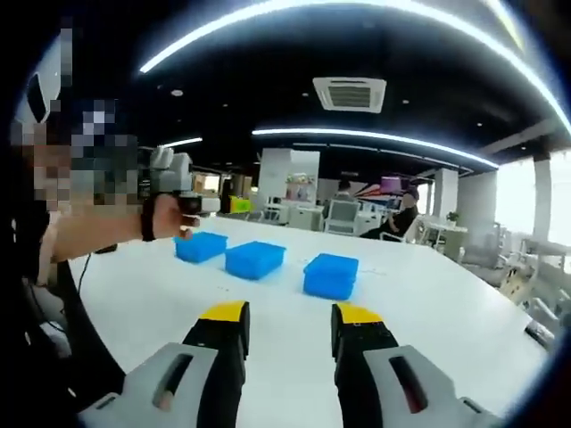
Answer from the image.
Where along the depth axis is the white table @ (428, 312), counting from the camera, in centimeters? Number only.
29.4
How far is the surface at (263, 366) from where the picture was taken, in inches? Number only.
7.3
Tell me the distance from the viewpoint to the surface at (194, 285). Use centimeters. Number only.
36.5
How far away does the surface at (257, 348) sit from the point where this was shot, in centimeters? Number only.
21.9
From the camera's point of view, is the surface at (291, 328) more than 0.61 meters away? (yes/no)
No.
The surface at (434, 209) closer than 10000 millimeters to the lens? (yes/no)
Yes.
